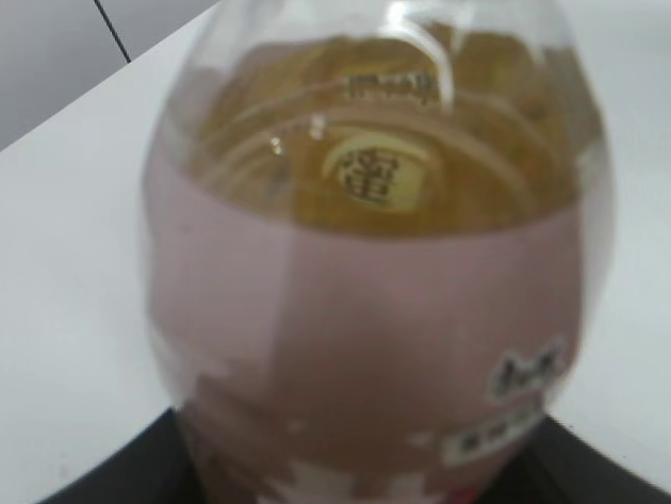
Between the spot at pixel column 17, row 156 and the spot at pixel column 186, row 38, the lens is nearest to the spot at pixel column 17, row 156.
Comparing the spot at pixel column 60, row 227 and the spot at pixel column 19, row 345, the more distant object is the spot at pixel column 60, row 227.
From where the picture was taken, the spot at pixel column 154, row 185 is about 0.332 m away.
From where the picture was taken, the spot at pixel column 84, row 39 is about 0.489 m away.
